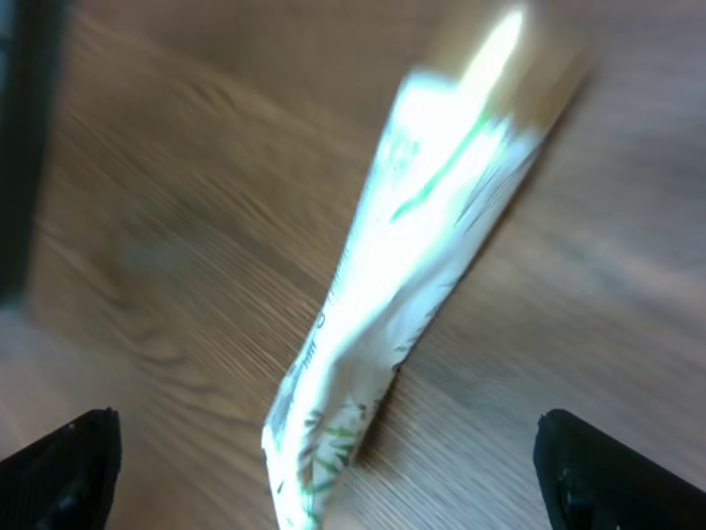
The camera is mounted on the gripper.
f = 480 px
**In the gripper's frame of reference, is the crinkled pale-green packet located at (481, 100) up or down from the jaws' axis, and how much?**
56 mm up

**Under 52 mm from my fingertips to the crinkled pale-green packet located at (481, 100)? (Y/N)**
N

